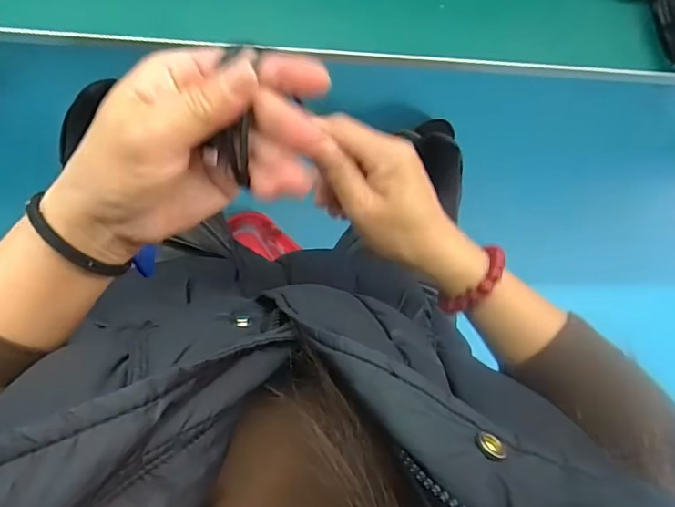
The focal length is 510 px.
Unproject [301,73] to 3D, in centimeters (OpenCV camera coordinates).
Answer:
(-1.7, -8.3, 23.9)

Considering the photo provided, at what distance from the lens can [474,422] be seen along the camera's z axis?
189 mm

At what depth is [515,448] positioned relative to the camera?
0.185 meters

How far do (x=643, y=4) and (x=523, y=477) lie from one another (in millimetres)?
376

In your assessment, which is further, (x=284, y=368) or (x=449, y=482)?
(x=284, y=368)

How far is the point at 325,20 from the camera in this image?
511mm

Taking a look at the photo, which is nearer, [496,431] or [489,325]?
[496,431]

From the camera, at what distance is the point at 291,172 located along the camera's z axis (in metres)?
0.228

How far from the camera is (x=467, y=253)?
325mm

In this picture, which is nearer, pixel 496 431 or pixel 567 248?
pixel 496 431

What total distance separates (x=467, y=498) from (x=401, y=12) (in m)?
0.454

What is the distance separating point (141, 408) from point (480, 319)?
265 millimetres

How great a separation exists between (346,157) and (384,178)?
27 mm

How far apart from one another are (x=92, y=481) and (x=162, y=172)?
0.146 metres

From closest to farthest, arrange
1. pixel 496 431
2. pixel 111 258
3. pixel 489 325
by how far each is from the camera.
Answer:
1. pixel 496 431
2. pixel 111 258
3. pixel 489 325

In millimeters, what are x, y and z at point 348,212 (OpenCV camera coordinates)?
(7, -25, 317)

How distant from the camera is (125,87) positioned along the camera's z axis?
23.4cm

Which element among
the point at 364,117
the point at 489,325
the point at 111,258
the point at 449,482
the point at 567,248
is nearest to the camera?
the point at 449,482

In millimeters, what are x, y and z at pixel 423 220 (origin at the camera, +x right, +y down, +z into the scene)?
(52, -20, 312)

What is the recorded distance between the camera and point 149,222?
0.835ft

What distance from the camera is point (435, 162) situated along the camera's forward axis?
0.669 metres

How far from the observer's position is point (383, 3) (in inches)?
19.55

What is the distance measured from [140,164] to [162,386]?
116 millimetres
